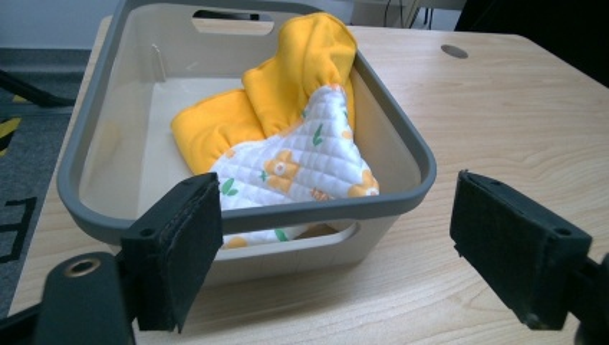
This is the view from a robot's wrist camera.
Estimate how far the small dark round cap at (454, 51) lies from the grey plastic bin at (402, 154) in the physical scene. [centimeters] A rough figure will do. 44 cm
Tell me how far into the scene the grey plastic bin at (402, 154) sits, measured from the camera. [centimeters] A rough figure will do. 21 cm
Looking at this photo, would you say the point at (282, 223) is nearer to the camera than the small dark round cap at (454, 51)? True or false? True
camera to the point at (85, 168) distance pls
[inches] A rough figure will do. 6 in
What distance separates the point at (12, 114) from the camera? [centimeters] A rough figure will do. 106 cm
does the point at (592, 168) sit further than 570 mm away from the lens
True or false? False
